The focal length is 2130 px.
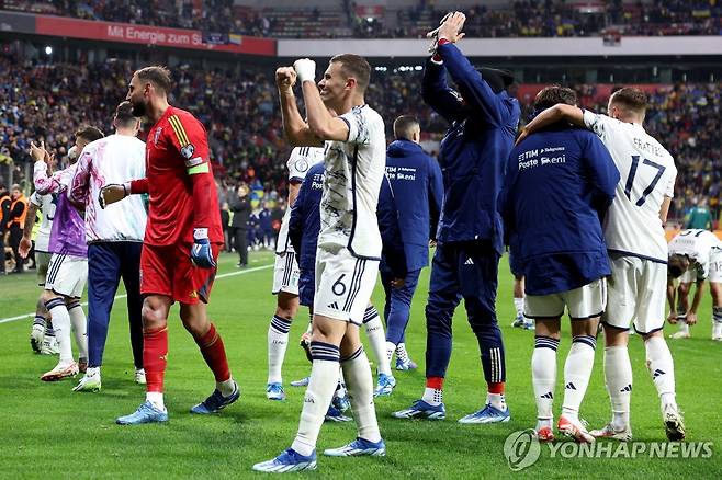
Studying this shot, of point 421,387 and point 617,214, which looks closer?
point 617,214

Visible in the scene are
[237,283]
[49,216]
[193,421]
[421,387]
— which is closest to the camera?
[193,421]

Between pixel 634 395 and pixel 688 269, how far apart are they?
11124 mm

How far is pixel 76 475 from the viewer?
38.8 ft

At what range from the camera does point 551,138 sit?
14.0m

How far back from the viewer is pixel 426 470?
12.2m

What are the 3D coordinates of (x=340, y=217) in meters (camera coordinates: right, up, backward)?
(-0.12, 0.13, -12.57)

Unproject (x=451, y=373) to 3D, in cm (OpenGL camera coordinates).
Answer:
(90, -132, -2111)

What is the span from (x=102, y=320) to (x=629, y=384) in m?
5.41

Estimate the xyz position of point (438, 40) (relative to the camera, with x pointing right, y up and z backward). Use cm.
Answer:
(54, 139, -1479)

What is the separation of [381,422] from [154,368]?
1.70 m

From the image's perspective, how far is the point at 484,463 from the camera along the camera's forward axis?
1274 centimetres

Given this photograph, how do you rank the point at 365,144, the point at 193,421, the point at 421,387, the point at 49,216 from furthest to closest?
1. the point at 49,216
2. the point at 421,387
3. the point at 193,421
4. the point at 365,144

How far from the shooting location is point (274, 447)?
43.9ft

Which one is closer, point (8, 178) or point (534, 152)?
point (534, 152)

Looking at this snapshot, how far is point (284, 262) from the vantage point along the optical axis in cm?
1780

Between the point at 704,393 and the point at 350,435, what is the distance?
562cm

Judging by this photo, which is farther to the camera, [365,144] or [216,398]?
[216,398]

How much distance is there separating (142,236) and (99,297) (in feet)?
2.46

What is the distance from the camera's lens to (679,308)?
3034 cm

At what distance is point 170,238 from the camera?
49.6ft

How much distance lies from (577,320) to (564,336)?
13.6 metres

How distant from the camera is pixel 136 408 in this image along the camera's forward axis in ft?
53.5
